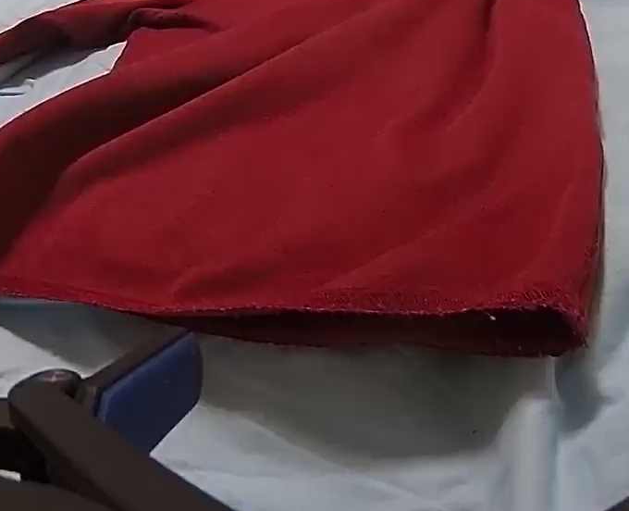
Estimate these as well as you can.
What's the depth of the spot at pixel column 55, row 325 in this frame?
Answer: It's roughly 30 centimeters from the lens.
Can you tell how far the spot at pixel column 131, row 13 is from the camera?
Answer: About 54 centimeters from the camera.
How far does the camera sit from the spot at pixel column 129, row 283?
Answer: Its depth is about 29 centimeters.
Depth to the spot at pixel column 194, row 142, please.
Answer: Its depth is about 35 centimeters.
Is the camera more than 10 centimeters away from the spot at pixel column 275, row 136? Answer yes or no.
Answer: Yes
how much farther is the spot at pixel column 253, row 198 compared to the spot at pixel column 492, row 467
Answer: The spot at pixel column 253, row 198 is 11 centimeters farther back.
Estimate the true distance between the spot at pixel column 194, row 142 and the spot at pixel column 492, row 467.
Answer: Roughly 23 centimeters.
